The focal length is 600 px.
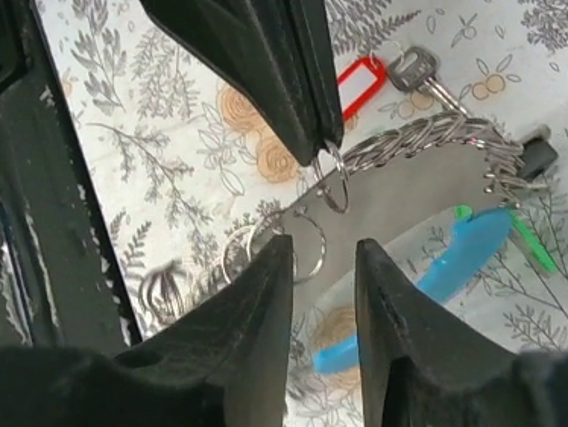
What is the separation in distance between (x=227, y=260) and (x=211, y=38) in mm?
168

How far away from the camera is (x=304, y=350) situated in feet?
0.981

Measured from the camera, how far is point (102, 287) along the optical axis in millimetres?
354

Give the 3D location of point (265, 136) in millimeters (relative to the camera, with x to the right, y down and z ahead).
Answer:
(-10, -43, 329)

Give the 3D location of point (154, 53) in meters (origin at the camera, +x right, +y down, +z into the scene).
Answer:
(-0.080, -0.099, 0.370)

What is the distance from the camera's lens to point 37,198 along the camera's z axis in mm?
386

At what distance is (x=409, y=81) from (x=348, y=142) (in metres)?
0.044

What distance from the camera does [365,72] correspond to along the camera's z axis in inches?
12.14

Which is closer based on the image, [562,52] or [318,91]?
[318,91]

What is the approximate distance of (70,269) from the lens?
366 mm

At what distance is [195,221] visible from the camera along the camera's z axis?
338mm

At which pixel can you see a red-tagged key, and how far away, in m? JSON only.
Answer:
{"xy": [362, 87], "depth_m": 0.308}

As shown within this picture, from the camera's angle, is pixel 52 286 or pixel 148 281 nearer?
pixel 148 281

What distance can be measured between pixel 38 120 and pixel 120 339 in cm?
15.8

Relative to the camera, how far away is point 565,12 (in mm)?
274

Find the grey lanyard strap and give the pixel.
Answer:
(419, 187)

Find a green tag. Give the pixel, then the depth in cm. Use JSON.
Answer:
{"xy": [535, 246], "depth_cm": 26.2}

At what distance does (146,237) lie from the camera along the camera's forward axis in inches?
13.73

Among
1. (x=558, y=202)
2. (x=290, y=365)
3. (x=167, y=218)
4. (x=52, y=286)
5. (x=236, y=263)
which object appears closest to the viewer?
(x=558, y=202)

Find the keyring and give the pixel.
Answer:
[333, 177]

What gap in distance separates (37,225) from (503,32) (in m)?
0.297
